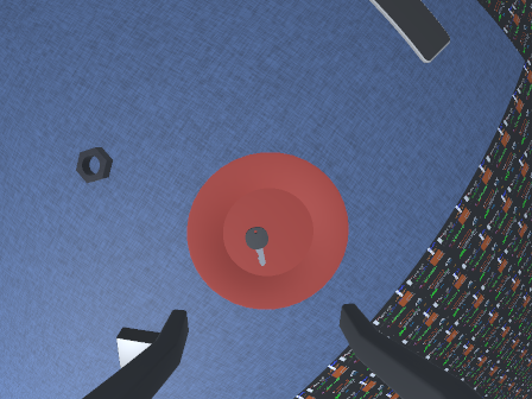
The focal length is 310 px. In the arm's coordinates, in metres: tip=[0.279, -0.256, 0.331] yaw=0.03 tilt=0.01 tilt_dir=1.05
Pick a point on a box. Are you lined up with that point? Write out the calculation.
Box: pixel (133, 343)
Where the gripper would land: (248, 215)
Offset right in the picture ≈ -0.157 m
Offset up in the picture ≈ -0.166 m
Picture right, in the arm's axes = (cos(yaw), sin(yaw)) = (cos(0.03), sin(0.03)) = (1.000, 0.030)
Picture up, in the arm's axes = (-sin(yaw), cos(yaw)) = (-0.030, 1.000)
Move = offset right × picture right + offset up × picture up = -0.157 × (1.000, 0.030) + (-0.166) × (-0.030, 1.000) = (-0.152, -0.171) m
Target = tip + move = (0.279, -0.256) + (-0.152, -0.171) = (0.127, -0.427) m
Distance to move = √((-0.152)² + (-0.171)²) = 0.229 m
Lined up (within 0.02 m)? 0.229 ≥ 0.02, so no
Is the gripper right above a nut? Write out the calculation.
Nut: pixel (86, 165)
Where the gripper would land: (248, 215)
Offset right in the picture ≈ -0.198 m
Offset up in the picture ≈ 0.070 m
Picture right, in the arm's axes = (cos(yaw), sin(yaw)) = (cos(0.03), sin(0.03)) = (1.000, 0.030)
Picture up, in the arm's axes = (-sin(yaw), cos(yaw)) = (-0.030, 1.000)
Move = offset right × picture right + offset up × picture up = -0.198 × (1.000, 0.030) + 0.070 × (-0.030, 1.000) = (-0.200, 0.064) m
Target = tip + move = (0.279, -0.256) + (-0.200, 0.064) = (0.079, -0.192) m
Distance to move = √((-0.200)² + 0.064²) = 0.210 m
Lined up (within 0.02 m)? 0.210 ≥ 0.02, so no
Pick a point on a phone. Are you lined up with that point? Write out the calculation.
Phone: pixel (416, 26)
Where the gripper would land: (248, 215)
Offset right in the picture ≈ 0.233 m
Offset up in the picture ≈ 0.250 m
Picture right, in the arm's axes = (cos(yaw), sin(yaw)) = (cos(0.03), sin(0.03)) = (1.000, 0.030)
Picture up, in the arm's axes = (-sin(yaw), cos(yaw)) = (-0.030, 1.000)
Move = offset right × picture right + offset up × picture up = 0.233 × (1.000, 0.030) + 0.250 × (-0.030, 1.000) = (0.226, 0.257) m
Target = tip + move = (0.279, -0.256) + (0.226, 0.257) = (0.505, 0.001) m
Distance to move = √(0.226² + 0.257²) = 0.342 m
Lined up (within 0.02 m)? 0.342 ≥ 0.02, so no
